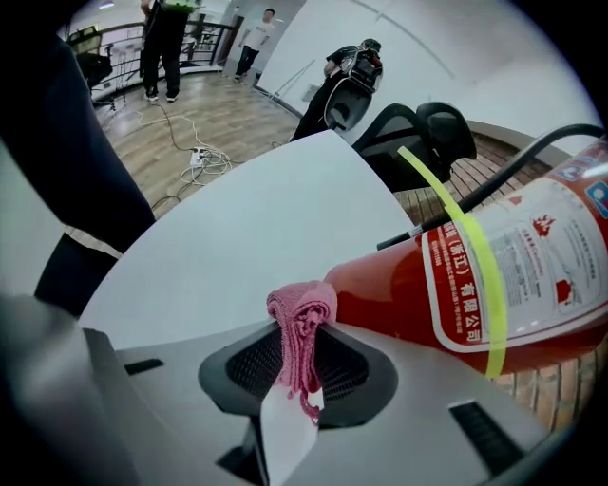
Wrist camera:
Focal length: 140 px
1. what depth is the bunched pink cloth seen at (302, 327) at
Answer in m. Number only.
0.092
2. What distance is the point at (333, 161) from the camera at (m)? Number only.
0.300
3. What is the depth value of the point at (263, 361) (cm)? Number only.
7.4
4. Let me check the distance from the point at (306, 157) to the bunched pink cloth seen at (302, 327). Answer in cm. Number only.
28.4
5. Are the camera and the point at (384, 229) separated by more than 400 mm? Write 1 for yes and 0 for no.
0
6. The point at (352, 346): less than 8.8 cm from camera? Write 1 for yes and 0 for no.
1
